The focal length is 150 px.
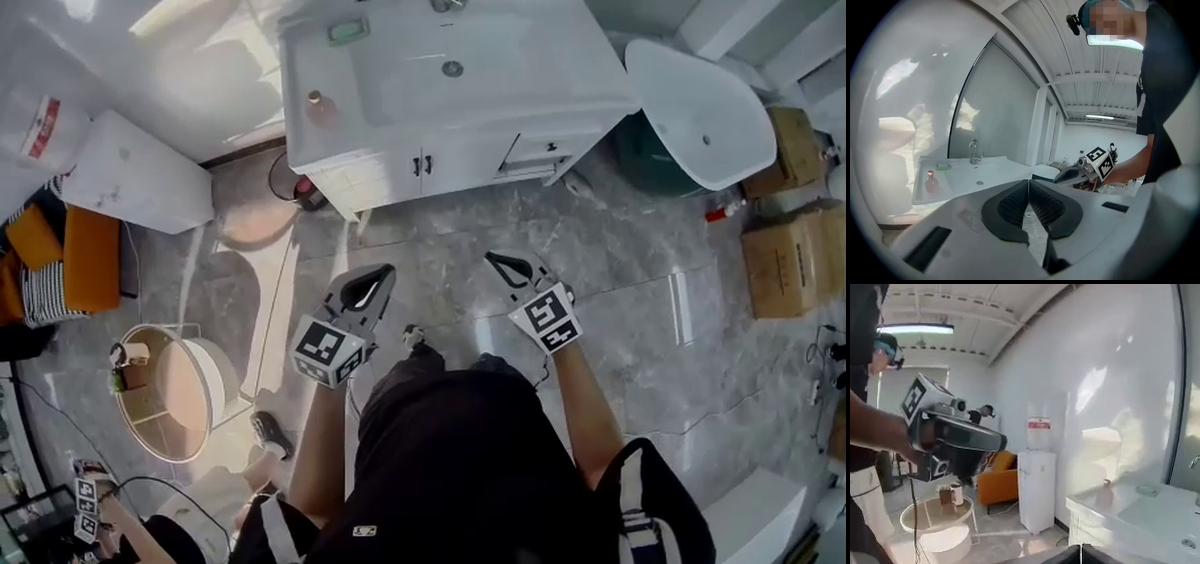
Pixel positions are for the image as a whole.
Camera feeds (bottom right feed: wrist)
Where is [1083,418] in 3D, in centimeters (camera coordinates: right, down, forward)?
(45.2, -5.5, 117.3)

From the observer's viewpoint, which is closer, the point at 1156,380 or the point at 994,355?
the point at 1156,380

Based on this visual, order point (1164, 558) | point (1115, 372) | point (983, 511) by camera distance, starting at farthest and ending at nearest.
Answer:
1. point (983, 511)
2. point (1115, 372)
3. point (1164, 558)

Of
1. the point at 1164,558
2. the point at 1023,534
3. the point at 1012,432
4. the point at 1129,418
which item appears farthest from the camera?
the point at 1012,432

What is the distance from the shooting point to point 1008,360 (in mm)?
3088

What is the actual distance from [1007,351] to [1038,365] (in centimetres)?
165.1

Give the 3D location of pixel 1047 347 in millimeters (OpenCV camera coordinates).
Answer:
(222, -910, 1824)

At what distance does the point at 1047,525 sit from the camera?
137.8 centimetres

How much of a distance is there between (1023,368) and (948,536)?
2215mm

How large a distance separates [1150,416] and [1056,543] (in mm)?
1365

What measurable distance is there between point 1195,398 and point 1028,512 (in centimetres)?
165.7

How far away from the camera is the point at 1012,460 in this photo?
2.249 metres

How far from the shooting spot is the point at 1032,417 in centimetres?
144.8

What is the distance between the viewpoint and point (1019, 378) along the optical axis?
8.134 ft

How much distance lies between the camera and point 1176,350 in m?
0.580

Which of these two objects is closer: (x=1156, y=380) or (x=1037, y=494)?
(x=1156, y=380)

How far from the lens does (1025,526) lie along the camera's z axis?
145.5cm

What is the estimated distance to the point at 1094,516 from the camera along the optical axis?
41.1 cm

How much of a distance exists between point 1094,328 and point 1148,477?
1.261 metres

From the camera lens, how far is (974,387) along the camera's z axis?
409.5cm

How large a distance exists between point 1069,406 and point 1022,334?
1.926 m

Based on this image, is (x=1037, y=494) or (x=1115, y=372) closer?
(x=1115, y=372)

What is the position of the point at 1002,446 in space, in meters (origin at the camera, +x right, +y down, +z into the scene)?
(-0.031, 0.030, 0.222)
